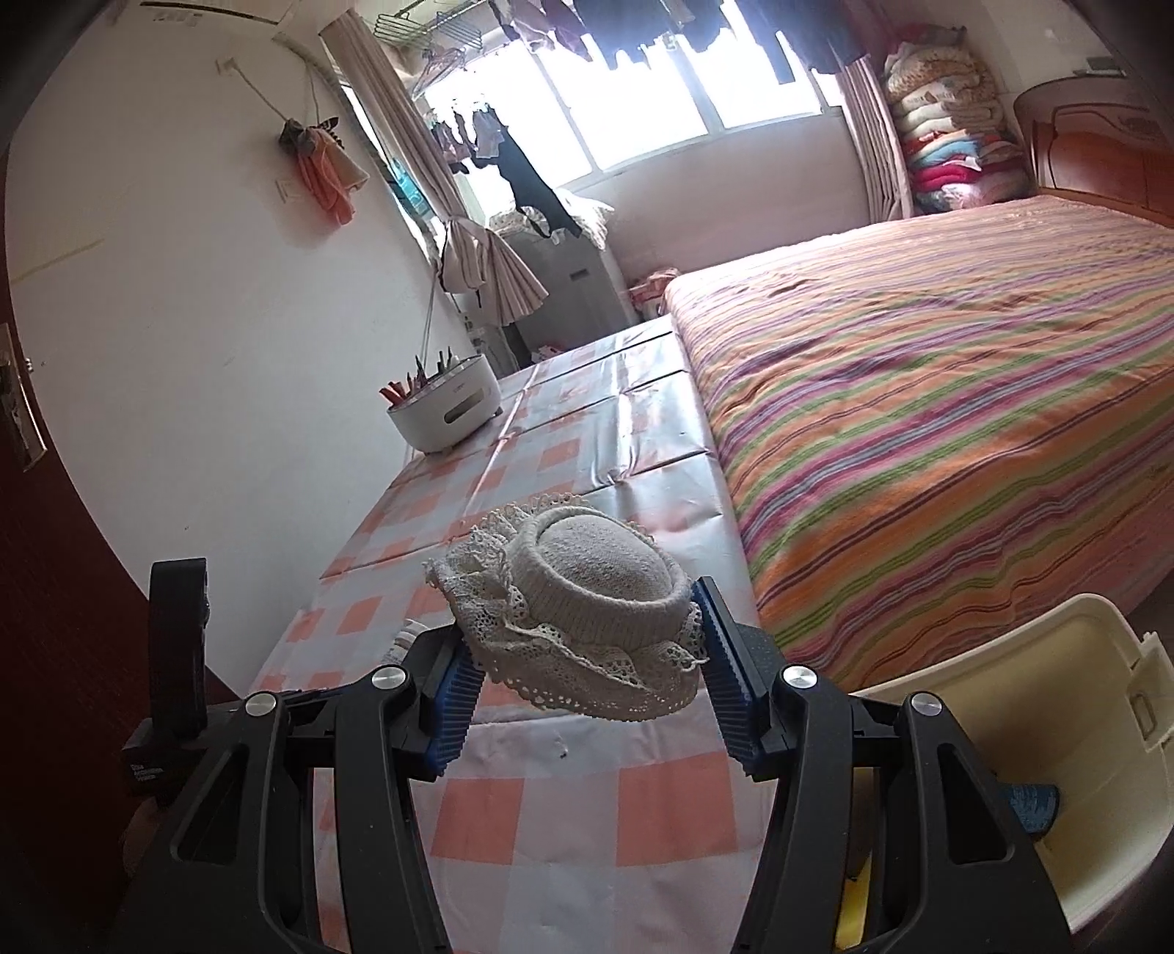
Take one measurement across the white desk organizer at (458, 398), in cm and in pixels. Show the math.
Real size ≈ 20.5 cm
Edge pixels: (403, 437), (495, 378)
Size in pixels = √((495 − 403)² + (437 − 378)²) = 109 px
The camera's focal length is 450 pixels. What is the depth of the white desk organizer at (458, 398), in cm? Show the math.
Distance = focal length × real size ÷ size in pixels = 450 × 20.5 ÷ 109 = 84.6 cm
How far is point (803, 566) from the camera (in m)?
0.282
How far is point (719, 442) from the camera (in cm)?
48.0
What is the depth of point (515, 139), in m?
1.543
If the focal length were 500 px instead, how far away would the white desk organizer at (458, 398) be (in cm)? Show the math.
Distance = focal length × real size ÷ size in pixels = 500 × 20.5 ÷ 109 = 94.0 cm
